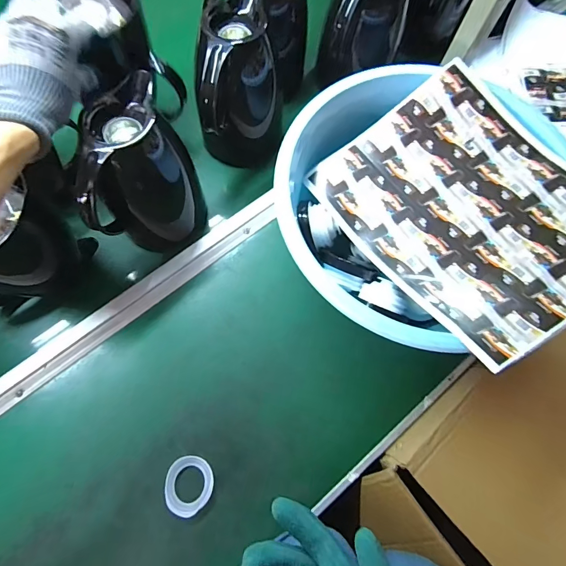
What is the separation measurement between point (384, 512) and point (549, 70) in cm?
79.0

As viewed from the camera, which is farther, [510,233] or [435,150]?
[435,150]

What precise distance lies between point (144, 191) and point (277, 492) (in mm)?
405

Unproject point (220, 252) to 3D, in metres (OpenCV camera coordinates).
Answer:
(-0.091, -0.045, 0.548)

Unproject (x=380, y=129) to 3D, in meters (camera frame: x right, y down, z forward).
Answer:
(0.133, -0.211, 0.518)

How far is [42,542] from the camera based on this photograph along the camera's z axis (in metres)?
0.43

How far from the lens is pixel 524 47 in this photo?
0.71 metres

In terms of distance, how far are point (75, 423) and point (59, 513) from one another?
0.10m

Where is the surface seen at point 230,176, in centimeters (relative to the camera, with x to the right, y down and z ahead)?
(-8.6, -17.3, 60.6)

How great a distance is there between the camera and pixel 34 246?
0.46 meters

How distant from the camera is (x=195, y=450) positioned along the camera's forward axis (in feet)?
1.54

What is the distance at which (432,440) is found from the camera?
0.46 m

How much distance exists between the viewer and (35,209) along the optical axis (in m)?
0.45

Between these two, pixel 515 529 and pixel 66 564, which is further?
pixel 515 529

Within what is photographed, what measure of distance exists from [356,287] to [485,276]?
148mm

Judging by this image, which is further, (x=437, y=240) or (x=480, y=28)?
(x=480, y=28)

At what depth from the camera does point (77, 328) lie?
1.642 feet

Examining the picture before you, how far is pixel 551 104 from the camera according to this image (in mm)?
672

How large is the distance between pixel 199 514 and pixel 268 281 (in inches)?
11.45

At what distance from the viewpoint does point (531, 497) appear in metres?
0.48

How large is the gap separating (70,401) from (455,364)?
502 millimetres
